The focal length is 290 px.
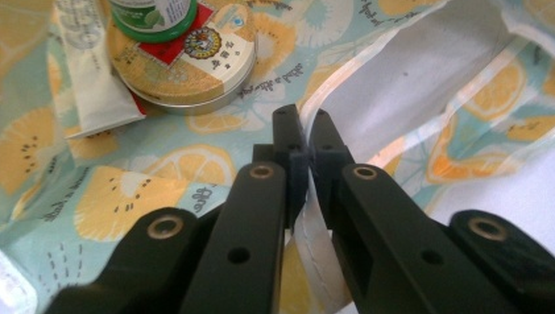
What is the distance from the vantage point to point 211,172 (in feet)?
0.46

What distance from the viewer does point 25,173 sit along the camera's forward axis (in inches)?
5.03

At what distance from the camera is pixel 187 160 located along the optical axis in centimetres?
14.2

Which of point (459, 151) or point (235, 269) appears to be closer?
point (235, 269)

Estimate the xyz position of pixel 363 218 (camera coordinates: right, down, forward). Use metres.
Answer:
(0.019, 0.014, 0.064)

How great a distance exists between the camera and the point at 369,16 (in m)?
0.17

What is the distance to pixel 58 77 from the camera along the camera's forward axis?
0.15m

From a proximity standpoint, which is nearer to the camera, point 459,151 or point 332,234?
point 332,234

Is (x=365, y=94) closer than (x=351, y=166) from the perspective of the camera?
No

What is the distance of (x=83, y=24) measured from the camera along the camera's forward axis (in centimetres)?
14.3

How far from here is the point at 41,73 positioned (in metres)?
0.15

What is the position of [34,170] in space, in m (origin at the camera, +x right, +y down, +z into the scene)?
(-0.110, 0.006, 0.129)

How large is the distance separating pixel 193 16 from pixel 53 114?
0.281ft

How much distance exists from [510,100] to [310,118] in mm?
124

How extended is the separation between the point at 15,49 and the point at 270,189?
0.561 feet

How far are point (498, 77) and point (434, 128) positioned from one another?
53 mm

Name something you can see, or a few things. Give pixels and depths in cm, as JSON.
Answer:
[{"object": "green-labelled bottle", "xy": [153, 16], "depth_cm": 11.8}, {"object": "gold-lidded tin", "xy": [190, 61], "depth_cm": 13.2}, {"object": "white tube", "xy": [87, 71], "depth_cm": 13.6}]

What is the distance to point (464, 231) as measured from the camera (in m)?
0.06
